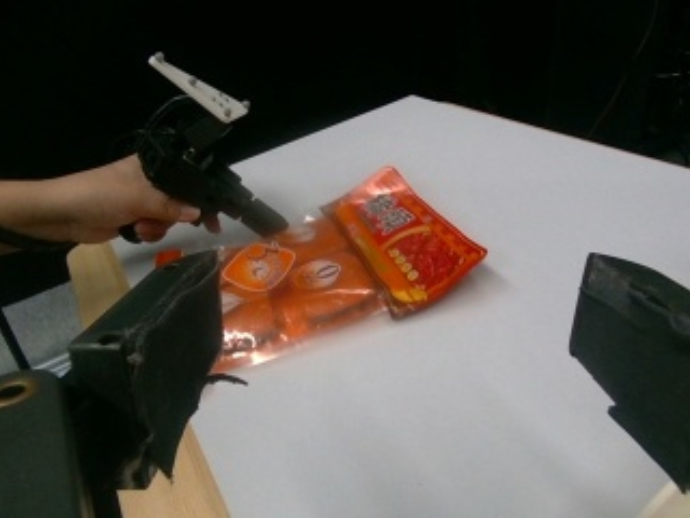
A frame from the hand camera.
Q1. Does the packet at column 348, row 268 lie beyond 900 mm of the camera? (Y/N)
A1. N

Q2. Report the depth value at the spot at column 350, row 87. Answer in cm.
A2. 145.7 cm

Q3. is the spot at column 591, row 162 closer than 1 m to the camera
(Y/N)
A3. Y

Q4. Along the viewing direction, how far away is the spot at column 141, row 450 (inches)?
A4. 2.7 in

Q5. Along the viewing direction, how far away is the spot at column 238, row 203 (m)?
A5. 0.419 m

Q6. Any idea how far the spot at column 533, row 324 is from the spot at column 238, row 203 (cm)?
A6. 26.3 cm

